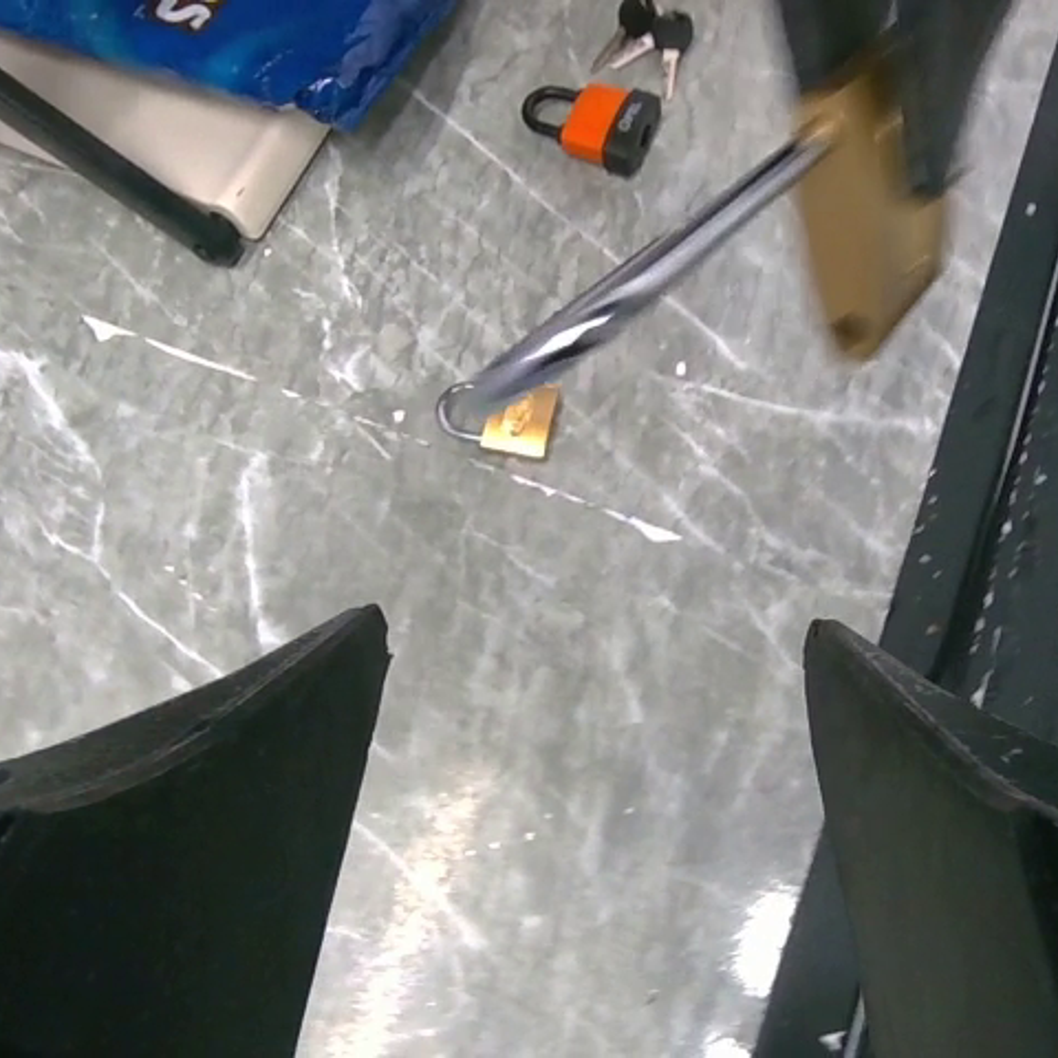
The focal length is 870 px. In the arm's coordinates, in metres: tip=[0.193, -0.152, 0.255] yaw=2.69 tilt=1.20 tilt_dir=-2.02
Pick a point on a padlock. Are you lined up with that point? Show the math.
Padlock: at (611, 126)
Where the gripper would land if lowered straight down: (617, 748)
Offset right in the picture ≈ -0.009 m
Offset up in the picture ≈ 0.317 m
Picture right, in the arm's axes = (cos(yaw), sin(yaw)) = (cos(2.69), sin(2.69)) = (-0.900, 0.436)
Picture up, in the arm's axes = (-sin(yaw), cos(yaw)) = (-0.436, -0.900)
Move = offset right · picture right + offset up · picture up = -0.009 · (-0.900, 0.436) + 0.317 · (-0.436, -0.900) = (-0.130, -0.289) m
Goal = tip + move = (0.193, -0.152) + (-0.130, -0.289) = (0.063, -0.441) m
Distance to move = √((-0.130)² + (-0.289)²) = 0.317 m
Lined up (within 0.02 m)? 0.317 ≥ 0.02, so no
